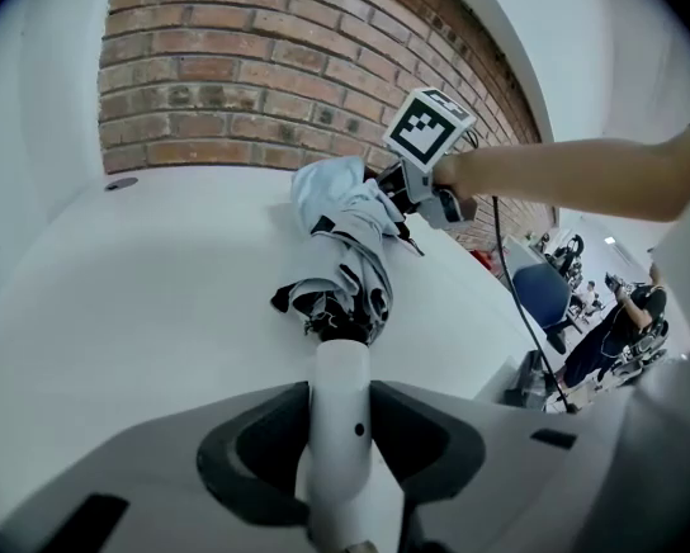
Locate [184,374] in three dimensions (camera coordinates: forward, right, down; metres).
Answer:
(0.105, -0.118, 0.072)

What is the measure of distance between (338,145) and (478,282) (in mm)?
488

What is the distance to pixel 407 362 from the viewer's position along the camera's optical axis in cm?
18.4

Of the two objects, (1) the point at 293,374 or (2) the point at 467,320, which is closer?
(1) the point at 293,374

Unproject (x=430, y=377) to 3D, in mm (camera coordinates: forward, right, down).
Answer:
(179, 91, 105)

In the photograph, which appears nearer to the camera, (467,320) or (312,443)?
(312,443)

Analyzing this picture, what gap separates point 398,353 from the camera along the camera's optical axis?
0.189 m

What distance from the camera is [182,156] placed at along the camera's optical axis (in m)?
0.309

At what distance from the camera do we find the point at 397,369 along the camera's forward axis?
0.572 ft

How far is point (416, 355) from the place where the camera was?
19.3 cm

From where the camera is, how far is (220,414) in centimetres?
5.8

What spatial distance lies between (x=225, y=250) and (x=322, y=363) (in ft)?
0.594

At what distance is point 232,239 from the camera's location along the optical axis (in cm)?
22.0

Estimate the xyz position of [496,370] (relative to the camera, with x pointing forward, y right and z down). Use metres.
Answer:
(0.216, 0.216, 0.131)

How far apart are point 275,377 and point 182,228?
0.218 meters

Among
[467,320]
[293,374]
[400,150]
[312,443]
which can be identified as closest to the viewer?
[312,443]

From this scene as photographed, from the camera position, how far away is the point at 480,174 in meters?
0.187

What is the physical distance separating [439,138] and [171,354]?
310 mm

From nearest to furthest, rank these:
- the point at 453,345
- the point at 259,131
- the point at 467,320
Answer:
the point at 453,345, the point at 467,320, the point at 259,131

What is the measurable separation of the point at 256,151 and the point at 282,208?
0.225m

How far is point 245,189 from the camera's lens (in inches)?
12.62

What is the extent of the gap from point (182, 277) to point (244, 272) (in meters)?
0.065

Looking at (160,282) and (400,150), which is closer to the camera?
(160,282)
